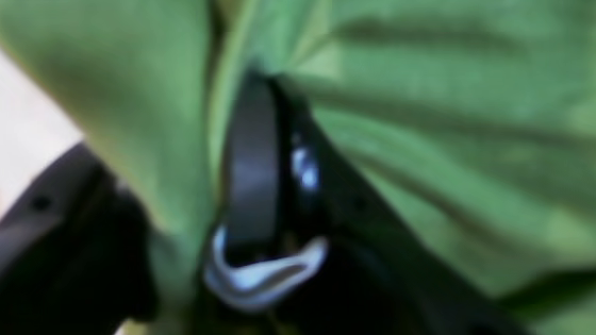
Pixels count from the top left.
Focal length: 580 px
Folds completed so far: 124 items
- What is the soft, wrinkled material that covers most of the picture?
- Green cloth
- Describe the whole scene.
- This is a blurry close-up of green fabric bunched up around dark gripper parts. A pale, curved piece shows near the bottom, and a small patch of light background is visible at the left.
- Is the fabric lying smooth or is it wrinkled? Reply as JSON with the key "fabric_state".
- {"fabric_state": "wrinkled"}
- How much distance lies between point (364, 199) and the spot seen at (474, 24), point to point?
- 6.9 centimetres
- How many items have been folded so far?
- 124 items
